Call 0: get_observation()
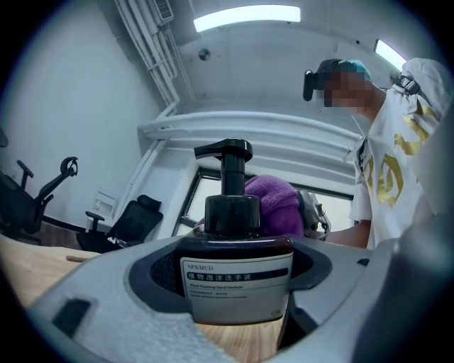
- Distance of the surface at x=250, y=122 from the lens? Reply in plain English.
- The distance between the lens and the surface at x=250, y=122 is 1.02 m.
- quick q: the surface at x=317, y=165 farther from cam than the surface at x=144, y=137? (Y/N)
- N
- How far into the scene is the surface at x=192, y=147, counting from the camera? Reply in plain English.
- The surface at x=192, y=147 has a depth from the camera of 1.61 m.
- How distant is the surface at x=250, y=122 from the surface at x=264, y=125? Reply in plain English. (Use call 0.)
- The surface at x=264, y=125 and the surface at x=250, y=122 sit about 0.14 m from each other.
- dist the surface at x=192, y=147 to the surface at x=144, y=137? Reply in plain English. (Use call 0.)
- Going straight from the surface at x=192, y=147 to the surface at x=144, y=137 covers 1.02 m.
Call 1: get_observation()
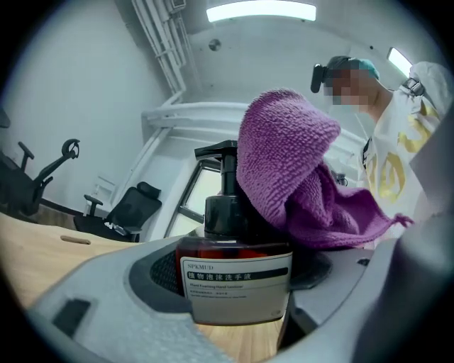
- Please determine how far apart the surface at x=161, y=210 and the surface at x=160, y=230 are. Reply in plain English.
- As the crow flies, the surface at x=161, y=210 to the surface at x=160, y=230 is 0.30 m.
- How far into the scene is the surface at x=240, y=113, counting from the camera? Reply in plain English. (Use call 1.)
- The depth of the surface at x=240, y=113 is 0.98 m.
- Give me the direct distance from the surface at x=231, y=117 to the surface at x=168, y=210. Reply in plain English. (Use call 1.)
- Measured point to point, the surface at x=231, y=117 and the surface at x=168, y=210 are 1.39 m apart.
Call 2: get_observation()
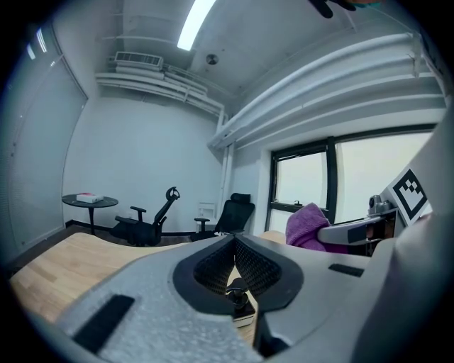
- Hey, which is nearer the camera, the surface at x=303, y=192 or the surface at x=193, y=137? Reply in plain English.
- Of the surface at x=303, y=192 and the surface at x=193, y=137, nearest the camera position is the surface at x=303, y=192.
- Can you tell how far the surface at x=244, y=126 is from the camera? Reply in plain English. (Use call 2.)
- Along the camera's viewing axis, the surface at x=244, y=126 is 1.44 m out.
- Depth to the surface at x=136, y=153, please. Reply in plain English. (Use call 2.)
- The estimated depth of the surface at x=136, y=153 from the camera is 1.46 m.
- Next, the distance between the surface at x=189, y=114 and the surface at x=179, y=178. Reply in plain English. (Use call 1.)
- Straight-line distance, the surface at x=189, y=114 to the surface at x=179, y=178: 0.87 m.
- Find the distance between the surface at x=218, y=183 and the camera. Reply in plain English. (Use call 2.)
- Looking through the camera, the surface at x=218, y=183 is about 2.34 m away.
